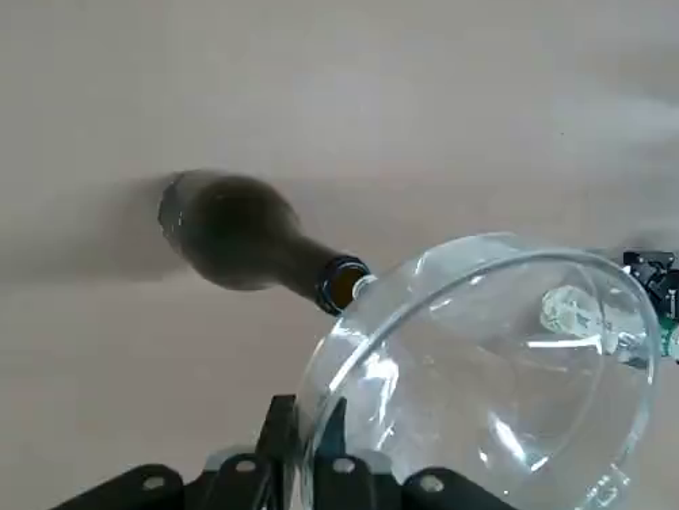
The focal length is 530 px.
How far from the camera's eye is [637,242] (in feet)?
2.63

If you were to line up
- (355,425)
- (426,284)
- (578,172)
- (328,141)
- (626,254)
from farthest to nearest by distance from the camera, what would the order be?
1. (626,254)
2. (578,172)
3. (328,141)
4. (355,425)
5. (426,284)

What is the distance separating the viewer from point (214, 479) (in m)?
0.10

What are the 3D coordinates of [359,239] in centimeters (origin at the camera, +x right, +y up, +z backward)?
(2.2, 1.7, -58.2)

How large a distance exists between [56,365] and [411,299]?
17.32 inches

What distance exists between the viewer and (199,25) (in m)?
0.47

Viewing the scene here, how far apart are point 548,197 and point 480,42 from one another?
0.23 metres

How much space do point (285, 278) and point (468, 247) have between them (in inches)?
5.93

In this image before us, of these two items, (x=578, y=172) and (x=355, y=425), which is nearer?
(x=355, y=425)

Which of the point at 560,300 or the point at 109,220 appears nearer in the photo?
the point at 560,300

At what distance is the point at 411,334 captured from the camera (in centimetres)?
17.0

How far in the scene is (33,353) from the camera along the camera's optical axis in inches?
17.99

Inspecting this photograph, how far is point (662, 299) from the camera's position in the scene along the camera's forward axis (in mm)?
644

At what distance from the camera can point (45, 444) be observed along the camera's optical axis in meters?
0.47

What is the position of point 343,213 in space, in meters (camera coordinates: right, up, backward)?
(0.004, 0.045, -0.568)

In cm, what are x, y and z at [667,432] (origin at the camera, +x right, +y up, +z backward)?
(58.9, -31.8, -93.8)

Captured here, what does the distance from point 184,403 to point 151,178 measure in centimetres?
22.5

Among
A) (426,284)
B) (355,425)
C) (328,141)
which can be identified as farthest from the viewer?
(328,141)

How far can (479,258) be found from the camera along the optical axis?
0.14 metres

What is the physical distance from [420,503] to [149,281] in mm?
436

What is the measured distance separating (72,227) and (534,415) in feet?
1.34

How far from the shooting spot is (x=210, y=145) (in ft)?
1.62

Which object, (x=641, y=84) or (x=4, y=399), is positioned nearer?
(x=4, y=399)
